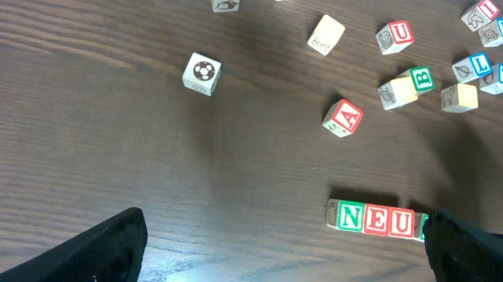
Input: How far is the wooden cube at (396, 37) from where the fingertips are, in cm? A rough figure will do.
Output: About 33 cm
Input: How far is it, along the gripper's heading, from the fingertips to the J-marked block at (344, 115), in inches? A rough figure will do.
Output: About 9 in
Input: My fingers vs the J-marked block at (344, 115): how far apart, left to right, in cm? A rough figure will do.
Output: Right: 7 cm
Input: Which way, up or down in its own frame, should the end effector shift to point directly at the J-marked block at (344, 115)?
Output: Down
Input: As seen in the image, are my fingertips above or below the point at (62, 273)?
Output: Above
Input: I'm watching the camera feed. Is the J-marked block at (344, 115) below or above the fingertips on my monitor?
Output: Above
